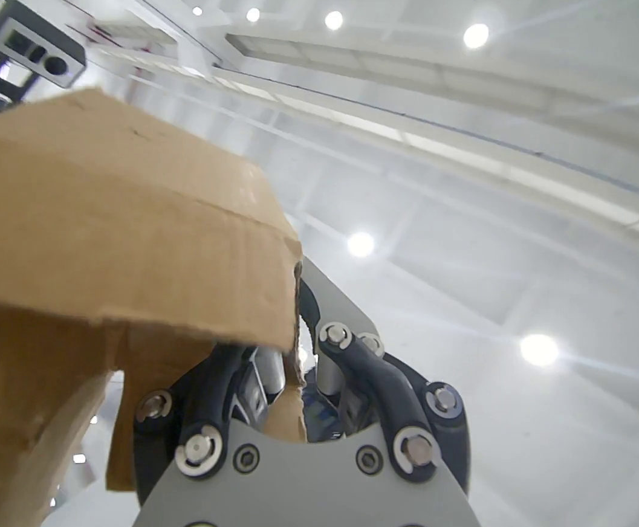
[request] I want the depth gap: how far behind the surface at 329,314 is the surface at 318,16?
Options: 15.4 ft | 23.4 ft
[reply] 15.4 ft
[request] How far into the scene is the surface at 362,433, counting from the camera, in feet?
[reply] 0.2 ft.
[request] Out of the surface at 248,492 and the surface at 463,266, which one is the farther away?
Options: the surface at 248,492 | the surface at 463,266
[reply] the surface at 463,266
